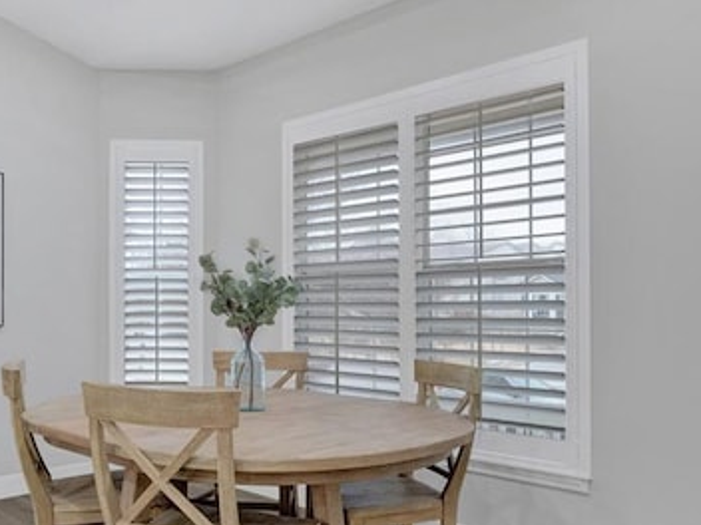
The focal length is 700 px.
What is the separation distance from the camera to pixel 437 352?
353 cm

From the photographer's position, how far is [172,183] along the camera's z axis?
479 centimetres

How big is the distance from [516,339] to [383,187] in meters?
1.15

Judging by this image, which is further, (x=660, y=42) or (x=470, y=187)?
(x=470, y=187)

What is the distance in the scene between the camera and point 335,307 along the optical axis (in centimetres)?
404

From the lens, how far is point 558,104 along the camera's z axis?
3.17 meters

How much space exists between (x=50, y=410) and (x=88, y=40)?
2.76 metres

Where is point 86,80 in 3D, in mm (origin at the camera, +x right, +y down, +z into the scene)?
(-1813, -1239, 4765)

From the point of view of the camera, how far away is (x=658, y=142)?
9.43 feet

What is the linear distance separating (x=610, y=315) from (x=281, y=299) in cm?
137

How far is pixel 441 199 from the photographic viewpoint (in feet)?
11.7

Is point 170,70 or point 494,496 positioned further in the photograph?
point 170,70

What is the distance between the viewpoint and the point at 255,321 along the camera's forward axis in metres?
2.72

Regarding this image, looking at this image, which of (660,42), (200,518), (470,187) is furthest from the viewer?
(470,187)

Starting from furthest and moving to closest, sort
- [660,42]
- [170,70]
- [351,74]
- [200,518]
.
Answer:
[170,70] > [351,74] > [660,42] > [200,518]

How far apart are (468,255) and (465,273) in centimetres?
9

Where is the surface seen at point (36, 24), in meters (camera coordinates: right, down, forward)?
(-1.96, -1.48, 4.35)

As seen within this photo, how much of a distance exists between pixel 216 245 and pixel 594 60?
2.68m

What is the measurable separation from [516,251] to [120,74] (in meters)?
3.10

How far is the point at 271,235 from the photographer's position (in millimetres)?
4432

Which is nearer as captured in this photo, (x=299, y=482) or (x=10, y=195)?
(x=299, y=482)

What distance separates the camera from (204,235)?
477 centimetres

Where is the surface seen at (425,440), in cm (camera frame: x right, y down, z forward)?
(23, 56, 218)
